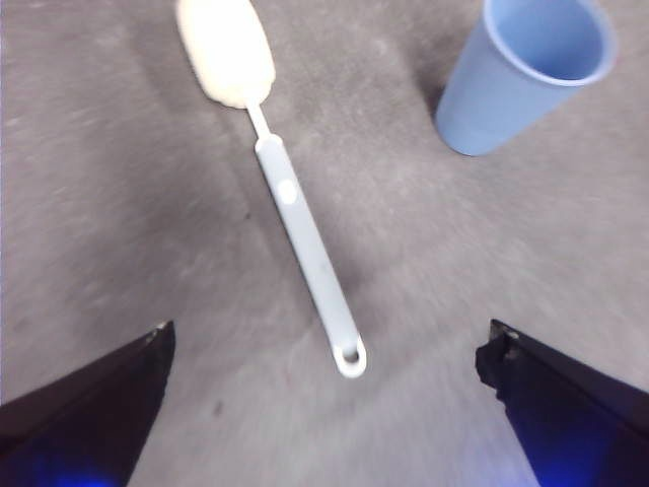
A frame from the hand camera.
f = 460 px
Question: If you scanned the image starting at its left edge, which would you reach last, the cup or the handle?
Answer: the cup

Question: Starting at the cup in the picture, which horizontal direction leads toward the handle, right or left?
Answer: left

